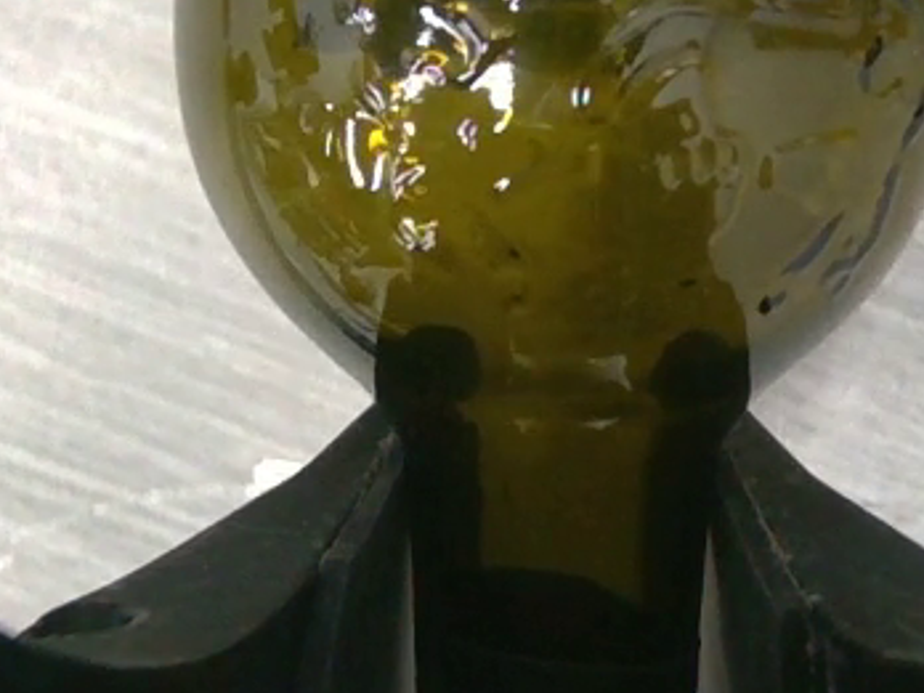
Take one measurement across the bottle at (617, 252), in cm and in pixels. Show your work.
Real span ≈ 6.6 cm
Edges: (240, 252), (896, 252)
Span in pixels = 896 - 240 = 656 px
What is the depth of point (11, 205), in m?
0.213
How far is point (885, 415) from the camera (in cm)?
20.3
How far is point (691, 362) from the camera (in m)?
0.106
